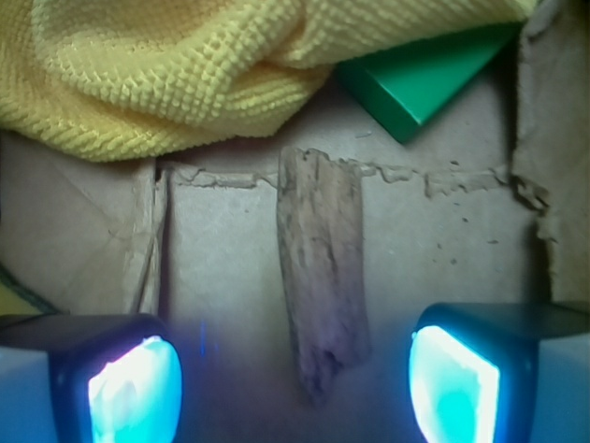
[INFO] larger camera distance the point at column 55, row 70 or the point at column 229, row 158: point at column 229, row 158
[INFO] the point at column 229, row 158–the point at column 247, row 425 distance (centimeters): 7.5
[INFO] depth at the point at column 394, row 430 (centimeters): 8.2
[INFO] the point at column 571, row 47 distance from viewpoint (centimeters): 8.8
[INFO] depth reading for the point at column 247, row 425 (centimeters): 8.1
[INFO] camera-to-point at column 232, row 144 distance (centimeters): 8.8
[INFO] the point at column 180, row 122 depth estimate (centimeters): 7.2
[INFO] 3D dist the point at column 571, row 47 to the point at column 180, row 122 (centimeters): 12.0
